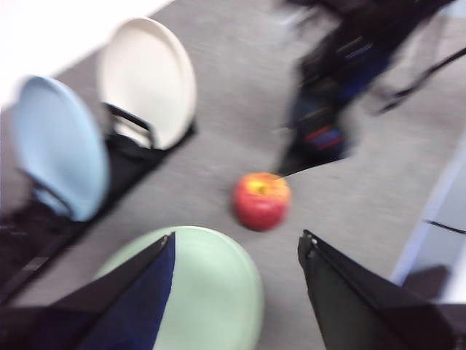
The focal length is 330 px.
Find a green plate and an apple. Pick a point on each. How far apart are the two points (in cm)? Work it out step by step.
Green plate: at (214, 309), depth ≈ 39.0 cm
Apple: at (263, 195), depth ≈ 41.0 cm
Offset across the image ≈ 14.6 cm
Depth offset = 41.0 - 39.0 = 2.0 cm
Distance = √(offset across the image² + depth offset²) = √(14.6² + 2.0²) = 14.7 cm
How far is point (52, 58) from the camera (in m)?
0.751
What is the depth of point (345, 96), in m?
0.286
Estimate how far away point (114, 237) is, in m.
0.468
